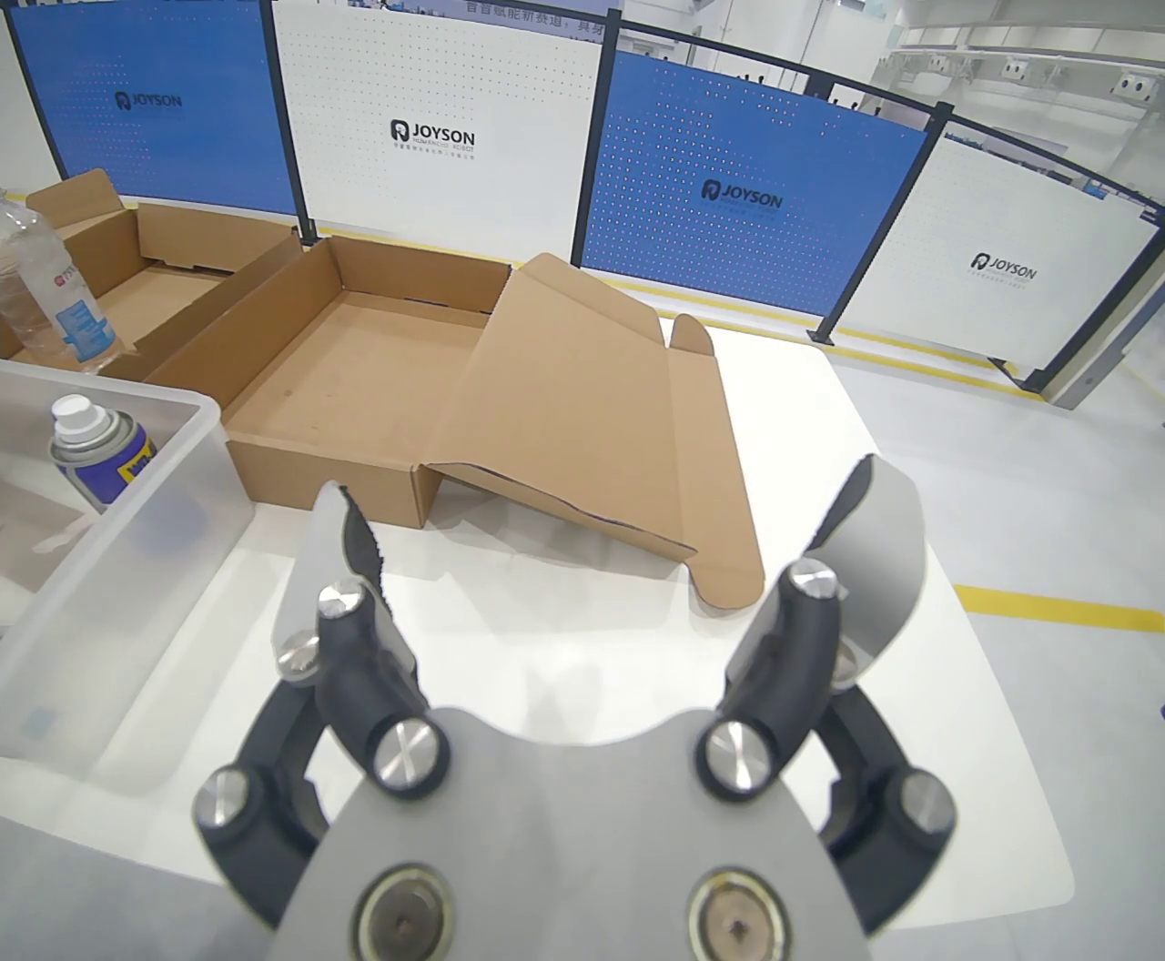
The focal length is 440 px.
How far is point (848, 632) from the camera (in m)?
0.08
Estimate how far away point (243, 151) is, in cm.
209.1
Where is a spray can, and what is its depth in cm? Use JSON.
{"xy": [119, 451], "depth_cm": 23.3}
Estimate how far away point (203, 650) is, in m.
0.24
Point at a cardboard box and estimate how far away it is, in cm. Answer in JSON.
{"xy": [378, 369], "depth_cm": 43.2}
